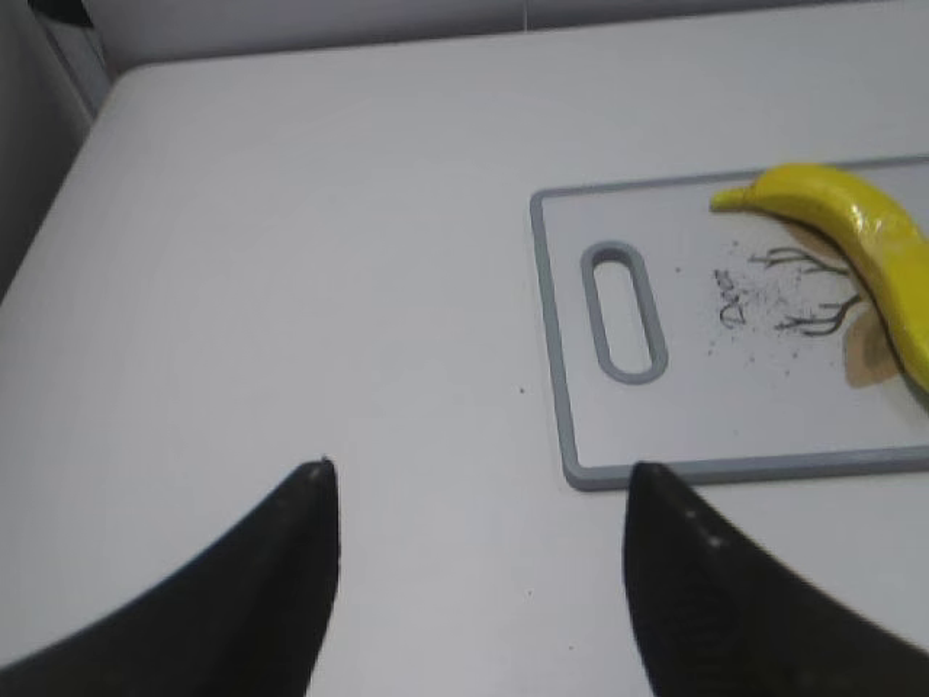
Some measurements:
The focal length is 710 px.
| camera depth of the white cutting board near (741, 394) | 0.39 metres |
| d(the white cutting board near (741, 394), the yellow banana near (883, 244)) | 0.12 metres |
